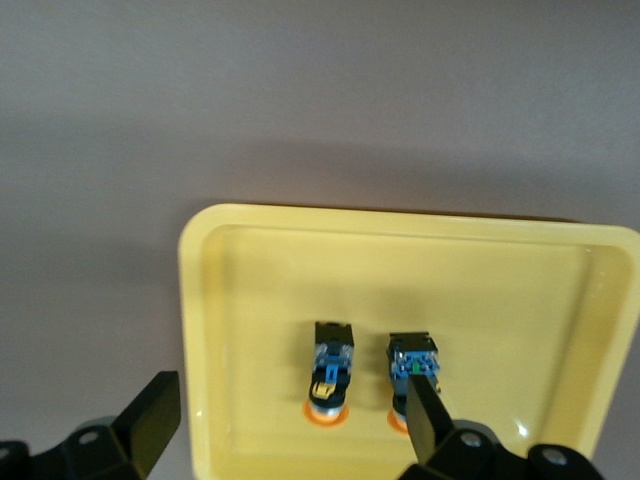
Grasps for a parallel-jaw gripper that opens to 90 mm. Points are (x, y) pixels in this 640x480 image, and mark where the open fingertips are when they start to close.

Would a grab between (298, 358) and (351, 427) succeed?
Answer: No

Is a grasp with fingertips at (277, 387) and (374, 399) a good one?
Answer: Yes

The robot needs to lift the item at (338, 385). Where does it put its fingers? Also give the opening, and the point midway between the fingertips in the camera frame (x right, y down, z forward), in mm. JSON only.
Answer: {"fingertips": [[296, 367], [361, 368]], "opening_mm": 52, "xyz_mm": [5, 102, 313]}

